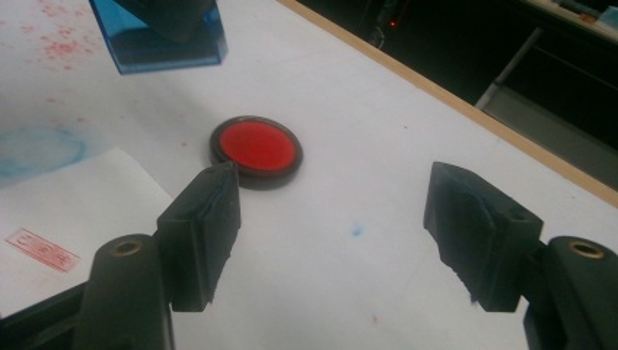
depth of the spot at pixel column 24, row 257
approx. 150 mm
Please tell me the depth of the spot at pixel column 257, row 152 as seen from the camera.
approx. 227 mm
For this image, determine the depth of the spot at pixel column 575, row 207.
approx. 315 mm
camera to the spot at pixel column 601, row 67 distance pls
approx. 1185 mm
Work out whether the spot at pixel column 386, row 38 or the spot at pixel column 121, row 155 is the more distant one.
the spot at pixel column 386, row 38
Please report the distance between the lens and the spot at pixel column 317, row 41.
approx. 433 mm
